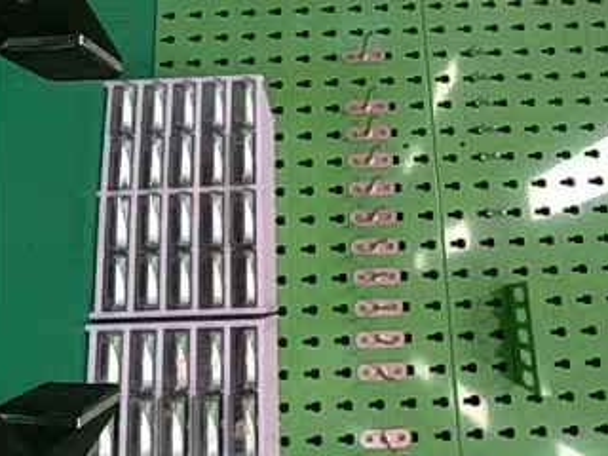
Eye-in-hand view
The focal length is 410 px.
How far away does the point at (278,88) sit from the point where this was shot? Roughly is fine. Roughly 751 mm.
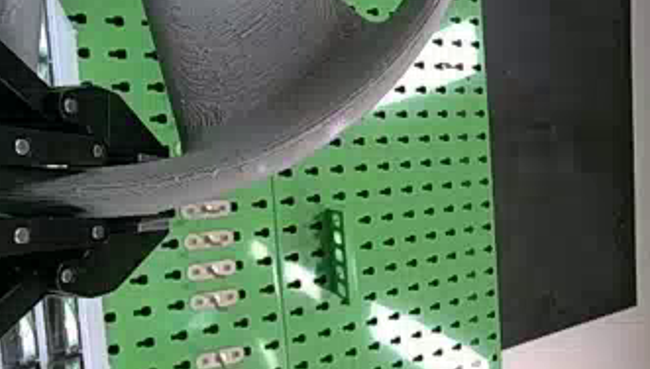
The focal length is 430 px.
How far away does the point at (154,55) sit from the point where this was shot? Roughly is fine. Roughly 676 mm.
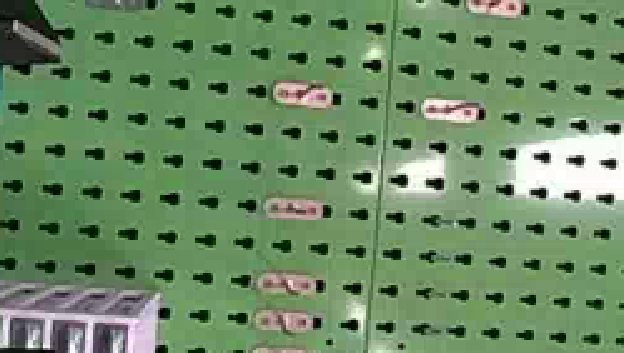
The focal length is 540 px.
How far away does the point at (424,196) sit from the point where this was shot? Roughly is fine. Roughly 728 mm.
